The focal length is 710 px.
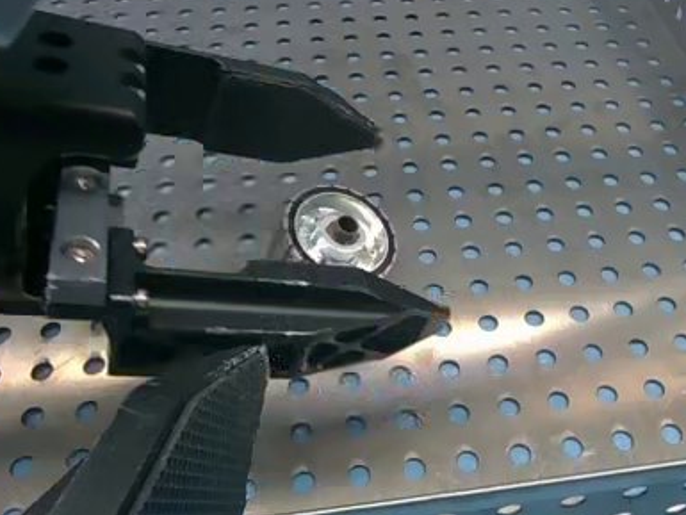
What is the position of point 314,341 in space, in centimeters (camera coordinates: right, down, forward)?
(-0.6, 1.8, 15.6)

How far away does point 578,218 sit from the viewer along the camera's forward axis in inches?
10.25

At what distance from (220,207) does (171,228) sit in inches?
0.75

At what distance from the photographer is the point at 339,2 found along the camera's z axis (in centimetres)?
36.9

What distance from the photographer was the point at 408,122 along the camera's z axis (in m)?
0.30

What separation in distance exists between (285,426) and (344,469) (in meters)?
0.02

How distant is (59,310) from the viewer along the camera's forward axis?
0.14m

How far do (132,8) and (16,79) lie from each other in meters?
0.25

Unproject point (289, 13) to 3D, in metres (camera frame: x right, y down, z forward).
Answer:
(-0.026, -0.122, 0.362)

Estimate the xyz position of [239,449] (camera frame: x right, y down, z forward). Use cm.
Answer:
(-1.4, 2.6, 9.4)

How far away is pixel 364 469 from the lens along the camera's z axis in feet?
0.65

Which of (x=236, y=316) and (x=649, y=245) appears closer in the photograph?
(x=236, y=316)

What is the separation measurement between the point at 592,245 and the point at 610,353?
0.162 ft

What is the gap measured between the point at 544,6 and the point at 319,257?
0.23 m

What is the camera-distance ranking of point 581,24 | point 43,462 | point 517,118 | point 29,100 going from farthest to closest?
1. point 581,24
2. point 517,118
3. point 43,462
4. point 29,100

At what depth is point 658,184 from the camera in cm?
27.1

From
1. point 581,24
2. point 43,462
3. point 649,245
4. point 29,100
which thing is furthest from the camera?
point 581,24

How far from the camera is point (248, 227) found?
262 mm

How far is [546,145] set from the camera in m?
0.29

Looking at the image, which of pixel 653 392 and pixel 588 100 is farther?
pixel 588 100

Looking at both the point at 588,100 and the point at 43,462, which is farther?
the point at 588,100

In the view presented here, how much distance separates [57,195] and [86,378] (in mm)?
95

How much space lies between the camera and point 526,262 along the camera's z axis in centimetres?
24.7
